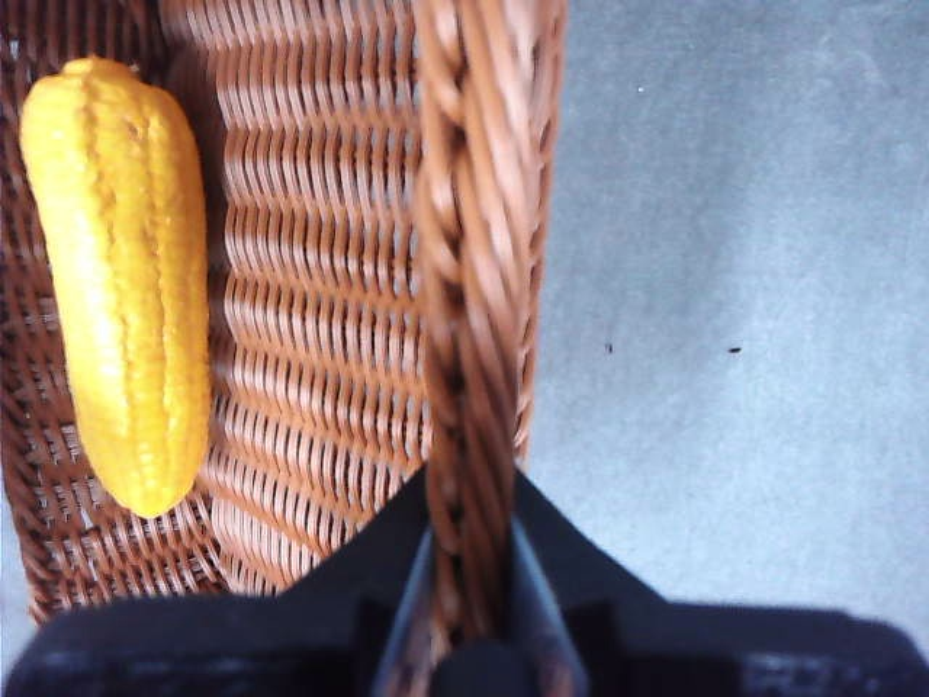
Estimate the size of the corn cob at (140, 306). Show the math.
Physical size ≈ 13.8 cm
Edge pixels: (90, 57), (180, 502)
Size in pixels = √((180 - 90)² + (502 - 57)²) = 454 px
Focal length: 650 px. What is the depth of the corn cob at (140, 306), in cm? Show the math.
Distance from the camera = focal length · physical size / size in pixels = 650 · 13.8 / 454 = 19.8 cm
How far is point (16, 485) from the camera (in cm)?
22.2
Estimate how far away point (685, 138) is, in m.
0.282
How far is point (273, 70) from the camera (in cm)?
18.8
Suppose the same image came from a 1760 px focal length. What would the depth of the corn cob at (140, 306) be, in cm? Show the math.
Distance from the camera = focal length · physical size / size in pixels = 1760 · 13.8 / 454 = 53.5 cm
